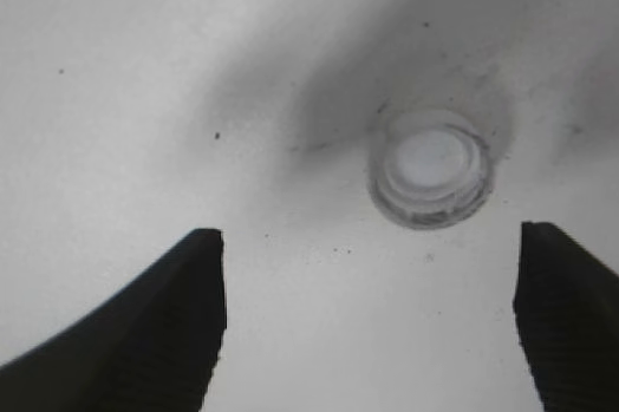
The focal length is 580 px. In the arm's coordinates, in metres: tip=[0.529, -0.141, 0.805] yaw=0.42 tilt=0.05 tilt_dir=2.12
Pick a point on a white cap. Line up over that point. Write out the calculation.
White cap: at (431, 169)
Where the gripper would land: (374, 204)
Gap right in the image ≈ 0.014 m
Gap up in the image ≈ 0.010 m
Image right, in the arm's axes = (cos(yaw), sin(yaw)) = (cos(0.42), sin(0.42)) = (0.913, 0.408)
Image up, in the arm's axes = (-sin(yaw), cos(yaw)) = (-0.408, 0.913)
Move = gap right × image right + gap up × image up = 0.014 × (0.913, 0.408) + 0.010 × (-0.408, 0.913) = (0.009, 0.015) m
Target = tip + move = (0.529, -0.141) + (0.009, 0.015) = (0.538, -0.126) m
Length of the move = √(0.009² + 0.015²) = 0.017 m
Lined up before moving (within 0.02 m)? 0.017 < 0.02, so yes
